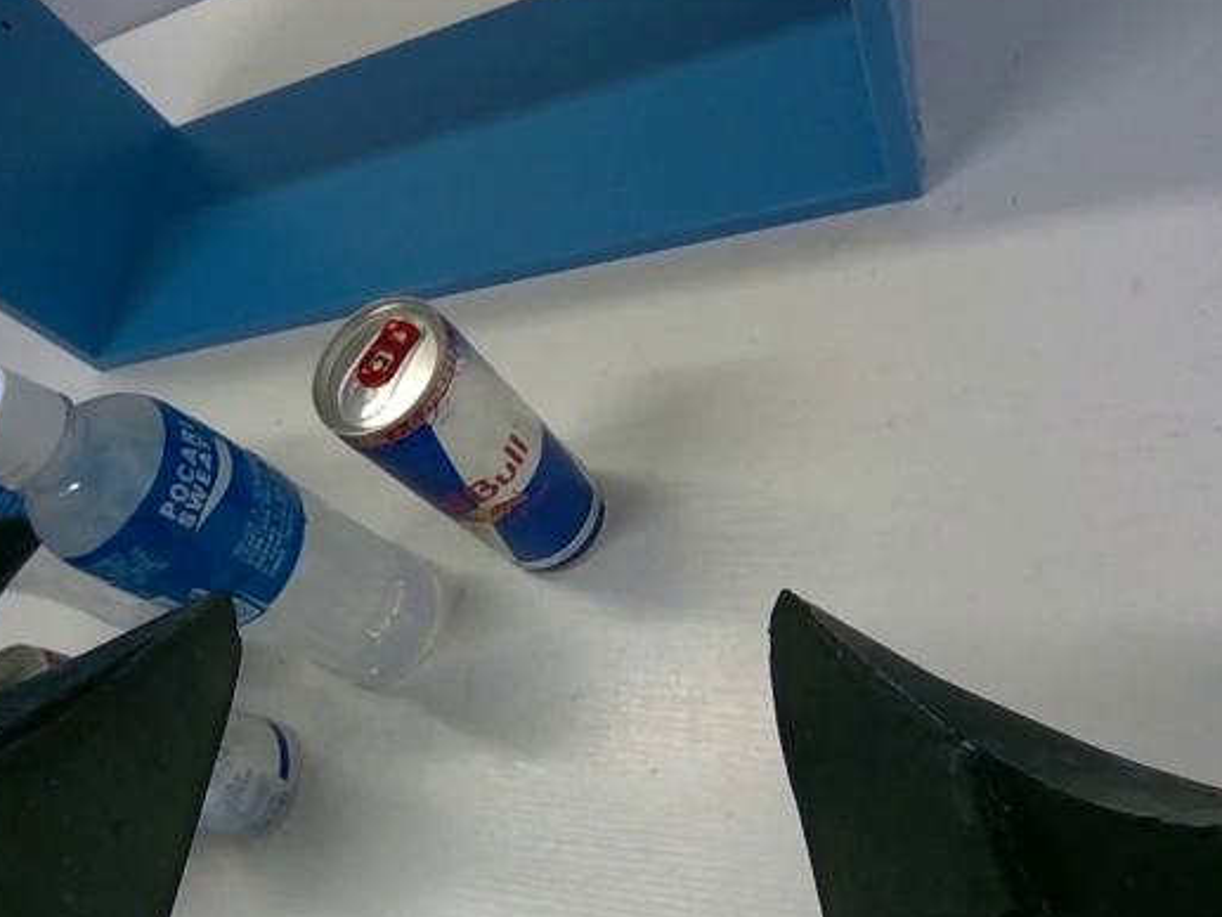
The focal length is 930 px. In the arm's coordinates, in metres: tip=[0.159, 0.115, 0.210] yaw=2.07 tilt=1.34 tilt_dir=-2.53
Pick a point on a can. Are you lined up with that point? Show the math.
Can: at (410, 395)
Spot straight below the gripper: (797, 793)
Offset right in the image ≈ -0.078 m
Offset up in the image ≈ 0.109 m
Image right, in the arm's axes = (cos(yaw), sin(yaw)) = (cos(2.07), sin(2.07)) = (-0.479, 0.878)
Image up, in the arm's axes = (-sin(yaw), cos(yaw)) = (-0.878, -0.479)
Move = offset right · image right + offset up · image up = -0.078 · (-0.479, 0.878) + 0.109 · (-0.878, -0.479) = (-0.058, -0.121) m
New position = tip + move = (0.159, 0.115) + (-0.058, -0.121) = (0.101, -0.006) m
Length of the move = √((-0.058)² + (-0.121)²) = 0.134 m
Lined up (within 0.02 m)? 0.134 ≥ 0.02, so no
